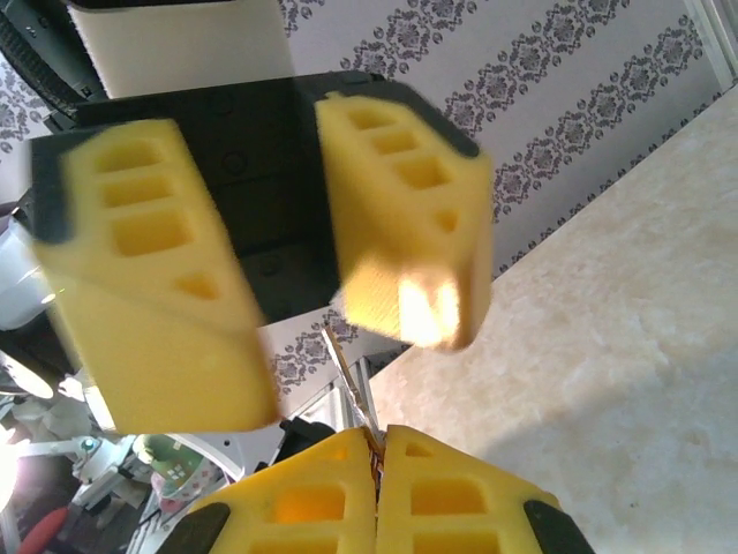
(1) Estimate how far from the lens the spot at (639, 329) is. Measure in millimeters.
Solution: ~438 millimeters
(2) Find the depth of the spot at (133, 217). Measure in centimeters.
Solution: ~7.0 centimeters
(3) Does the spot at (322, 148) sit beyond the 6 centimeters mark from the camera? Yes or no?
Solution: yes
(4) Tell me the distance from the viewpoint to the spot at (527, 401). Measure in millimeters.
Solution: ~469 millimeters
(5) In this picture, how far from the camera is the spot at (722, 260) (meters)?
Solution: ~0.431 meters
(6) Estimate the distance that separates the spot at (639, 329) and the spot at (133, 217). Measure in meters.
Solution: ~0.478 meters
